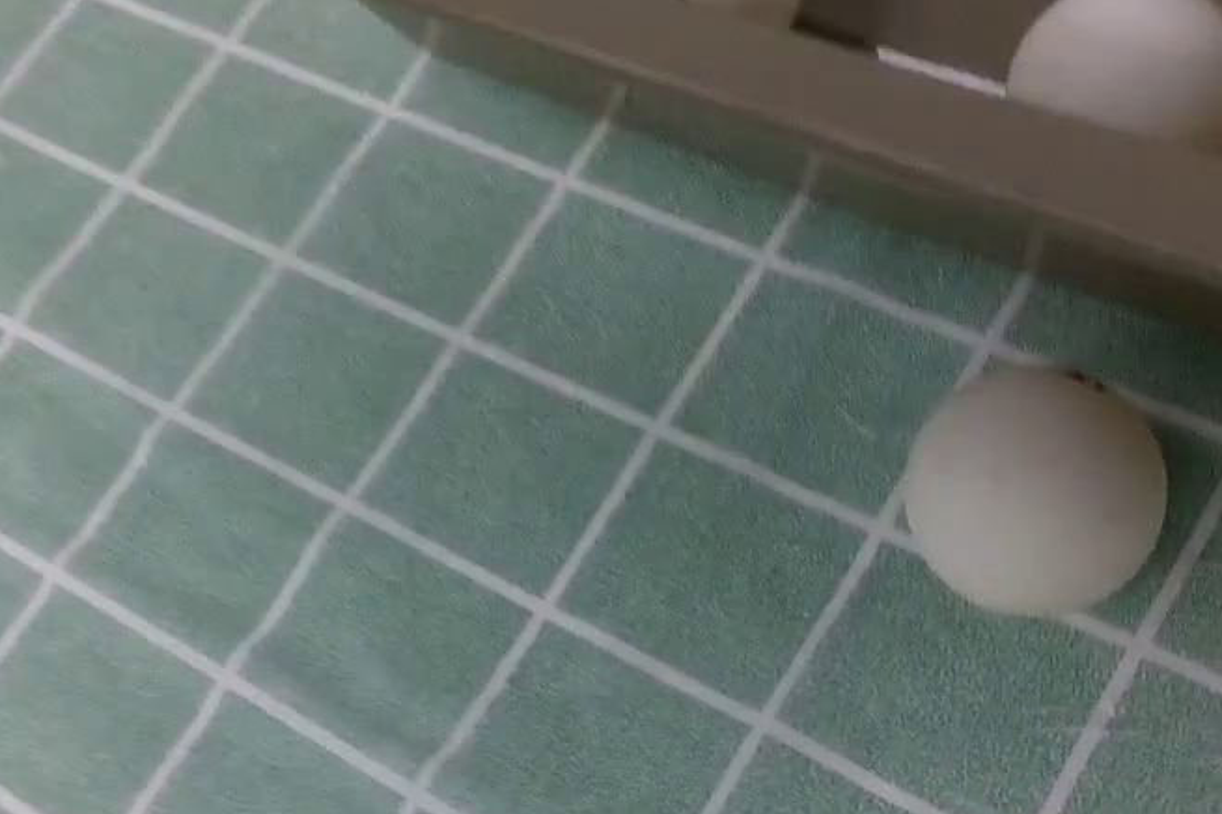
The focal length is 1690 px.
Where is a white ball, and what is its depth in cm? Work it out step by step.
Position in the image: (1032, 477)
Endpoints: (909, 462), (1160, 525)
Span in the image = sqrt((1160 - 909)**2 + (525 - 462)**2) = 259 px
Real span ~ 3.3 cm
Distance from the camera = focal length * real span / span in the image = 1690 * 3.3 / 259 = 21.5 cm
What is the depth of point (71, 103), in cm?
29.1
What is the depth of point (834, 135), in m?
0.184
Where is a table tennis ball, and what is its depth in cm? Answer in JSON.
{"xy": [1131, 62], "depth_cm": 22.1}
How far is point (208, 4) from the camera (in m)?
0.290
